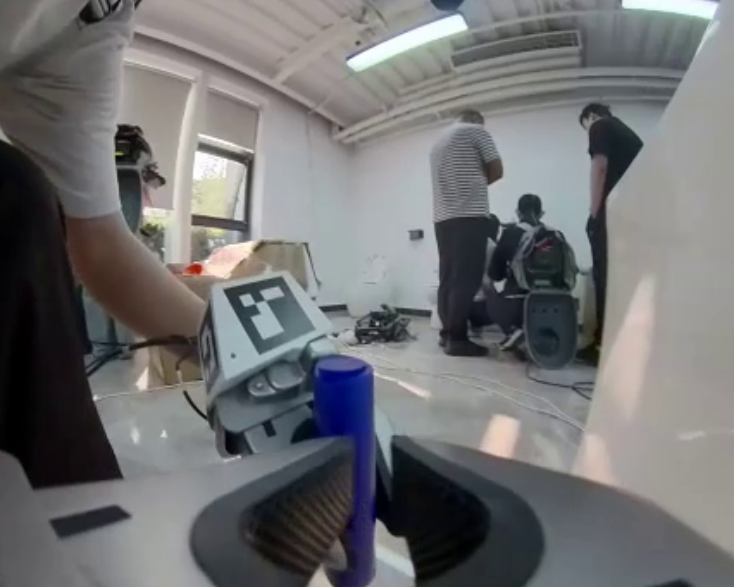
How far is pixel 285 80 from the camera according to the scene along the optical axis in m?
2.469

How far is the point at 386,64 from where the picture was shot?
94.96 inches

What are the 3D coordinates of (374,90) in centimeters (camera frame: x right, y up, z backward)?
(9.2, 260.6, -286.3)

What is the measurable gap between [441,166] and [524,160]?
5.418ft

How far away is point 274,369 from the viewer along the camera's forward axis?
167 mm

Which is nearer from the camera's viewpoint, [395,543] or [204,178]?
[395,543]

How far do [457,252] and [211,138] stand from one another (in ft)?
8.945

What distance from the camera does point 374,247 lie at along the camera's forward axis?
11.742 ft

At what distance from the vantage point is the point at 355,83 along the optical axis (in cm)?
272.4

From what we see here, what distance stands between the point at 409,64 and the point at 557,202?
2.215 m

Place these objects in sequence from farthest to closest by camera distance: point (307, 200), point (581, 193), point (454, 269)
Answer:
1. point (307, 200)
2. point (581, 193)
3. point (454, 269)

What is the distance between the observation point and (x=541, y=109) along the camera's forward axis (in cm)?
217.2

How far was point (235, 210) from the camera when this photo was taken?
108.60 inches

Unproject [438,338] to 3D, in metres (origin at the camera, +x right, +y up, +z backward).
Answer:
(0.517, -0.323, -1.822)

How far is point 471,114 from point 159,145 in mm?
2699

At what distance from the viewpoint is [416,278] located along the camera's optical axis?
323.6 centimetres

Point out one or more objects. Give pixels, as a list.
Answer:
- bottle (347, 403)

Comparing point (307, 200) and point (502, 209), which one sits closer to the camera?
point (502, 209)
